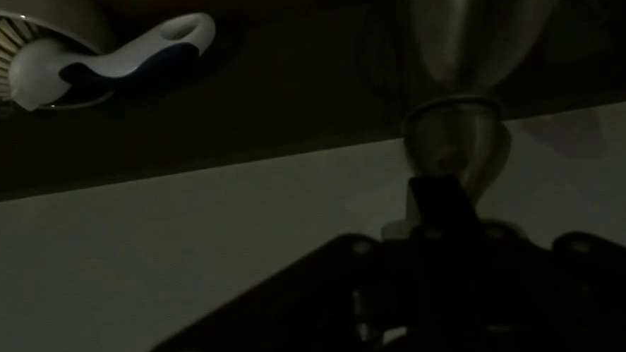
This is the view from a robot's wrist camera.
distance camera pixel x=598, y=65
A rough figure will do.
31 centimeters

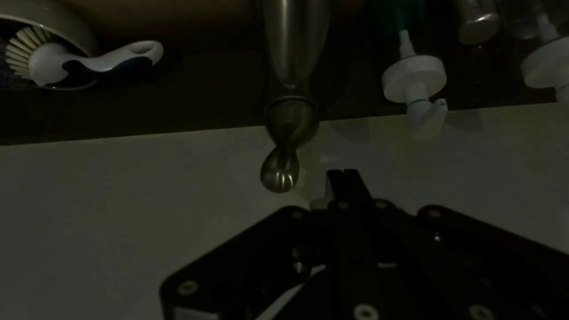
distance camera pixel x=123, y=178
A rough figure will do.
41 centimeters

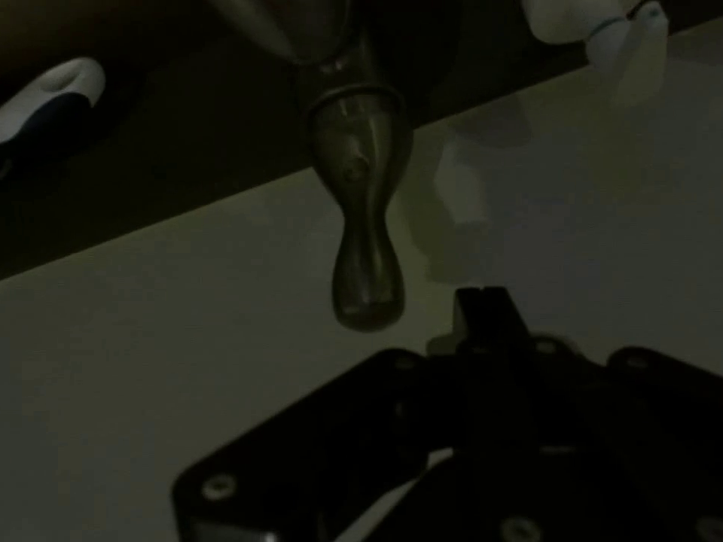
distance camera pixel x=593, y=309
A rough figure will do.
31 centimeters

